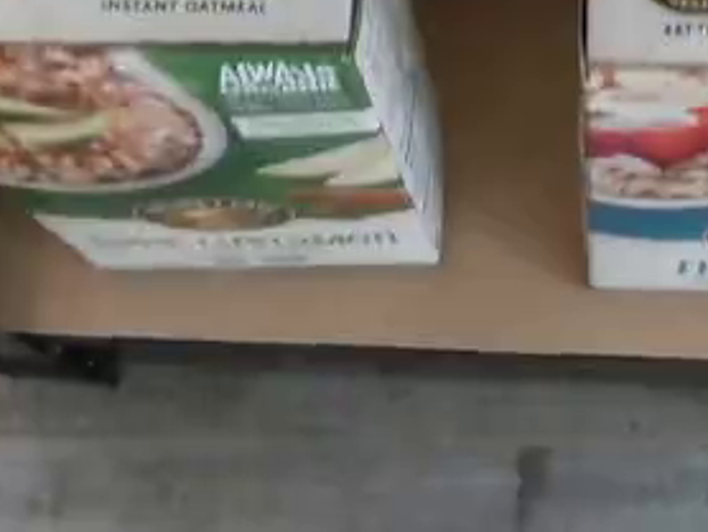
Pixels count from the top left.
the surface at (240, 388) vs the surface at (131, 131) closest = The surface at (131, 131).
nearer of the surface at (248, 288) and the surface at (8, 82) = The surface at (8, 82).
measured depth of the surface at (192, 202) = 48.4 centimeters.
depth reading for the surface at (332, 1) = 37.9 centimeters.
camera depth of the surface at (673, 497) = 61.4 centimeters.
